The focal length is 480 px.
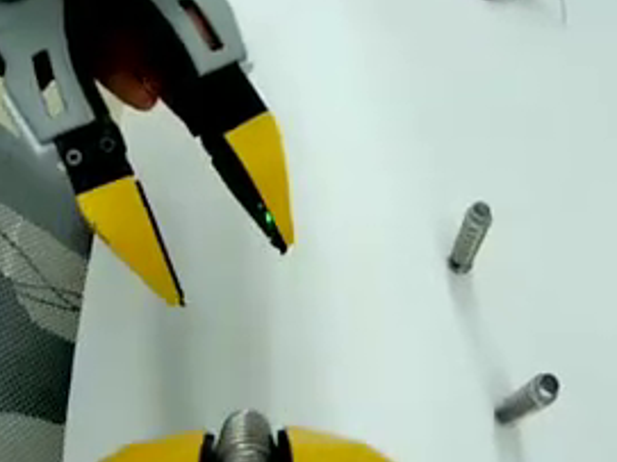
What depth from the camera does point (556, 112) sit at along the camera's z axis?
1.190 feet

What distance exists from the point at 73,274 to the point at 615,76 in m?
0.526

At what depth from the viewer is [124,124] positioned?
1.254ft

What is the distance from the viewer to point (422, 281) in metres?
0.287

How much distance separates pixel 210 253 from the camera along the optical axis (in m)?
0.305

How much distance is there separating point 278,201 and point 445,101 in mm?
260

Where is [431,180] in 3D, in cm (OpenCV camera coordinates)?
(8.7, -3.4, 32.9)

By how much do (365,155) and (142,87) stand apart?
197 mm

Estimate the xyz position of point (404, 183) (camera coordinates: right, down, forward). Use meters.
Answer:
(0.067, -0.033, 0.329)

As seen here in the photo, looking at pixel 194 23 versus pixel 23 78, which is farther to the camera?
pixel 194 23

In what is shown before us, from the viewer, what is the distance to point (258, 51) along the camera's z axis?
42.7cm

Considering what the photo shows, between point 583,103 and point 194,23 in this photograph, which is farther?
point 583,103

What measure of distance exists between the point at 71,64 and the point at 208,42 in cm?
5.0

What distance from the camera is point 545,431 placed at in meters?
0.229

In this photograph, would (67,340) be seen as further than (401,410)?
Yes

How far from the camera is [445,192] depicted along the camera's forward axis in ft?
1.060

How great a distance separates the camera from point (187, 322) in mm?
279
